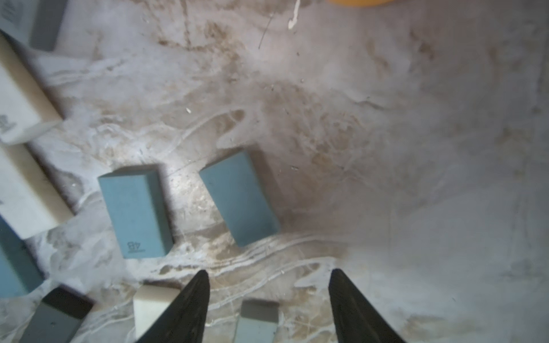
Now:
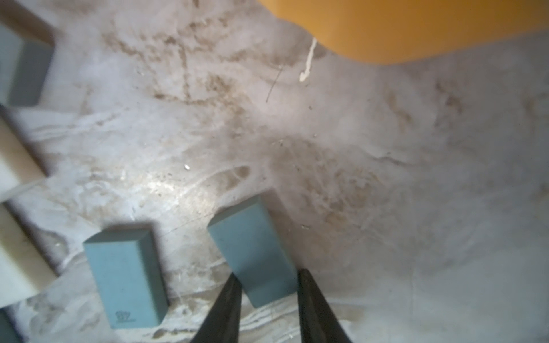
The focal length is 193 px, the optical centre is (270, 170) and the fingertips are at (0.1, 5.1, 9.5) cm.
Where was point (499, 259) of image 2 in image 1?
[467, 198]
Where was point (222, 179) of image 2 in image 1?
[219, 122]
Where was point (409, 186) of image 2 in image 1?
[387, 129]
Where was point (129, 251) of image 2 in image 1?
[139, 185]
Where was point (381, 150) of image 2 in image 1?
[361, 95]
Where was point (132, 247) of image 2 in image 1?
[141, 181]
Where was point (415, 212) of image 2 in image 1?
[392, 154]
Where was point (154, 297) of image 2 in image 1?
[161, 229]
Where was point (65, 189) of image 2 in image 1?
[79, 131]
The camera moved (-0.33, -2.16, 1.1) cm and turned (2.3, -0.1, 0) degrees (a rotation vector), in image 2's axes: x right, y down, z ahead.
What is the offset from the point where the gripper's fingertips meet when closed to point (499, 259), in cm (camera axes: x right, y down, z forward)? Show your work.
In image 1: (467, 198)
Lens distortion: small
Without the rotation = (467, 198) rotated by (-2.3, 0.1, 0) degrees = (469, 206)
Shift in y = 206 − 259 = -53 px
Pixels from centre = 206 − 170 = 36 px
Depth = (focal length × move down − pixels from centre × move ahead) / shift = (193 × (-2.16) − 36 × 1.1) / (-53) = (-416.88 − 39.6) / (-53) = -456.48 / (-53) = 8.6 cm
Right of the camera ≈ 10.3 cm
Down from the camera ≈ 3.7 cm
From the fingertips = (right, down, depth) − fingertips = (10.3, 3.7, 8.6) − (0.1, 5.1, 9.5) = (10.2, -1.4, -0.9) cm
Is that point where the fingertips would close? no
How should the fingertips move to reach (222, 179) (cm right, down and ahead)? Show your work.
In image 1: (219, 122)
Lens distortion: small, but non-square pixels can throw off triangulation
Depth ≈ 8.3 cm
Right of the camera = (x − centre x) × depth / focal length = (222 − 270) × 8.3 / 193 = -2.1 cm
Down from the camera = (y − centre y) × depth / focal length = (179 − 170) × 8.3 / 193 = 0.4 cm
From the fingertips = (right, down, depth) − fingertips = (-2.1, 0.4, 8.3) − (0.1, 5.1, 9.5) = (-2.2, -4.7, -1.2) cm
Is that point where the fingertips would close? no
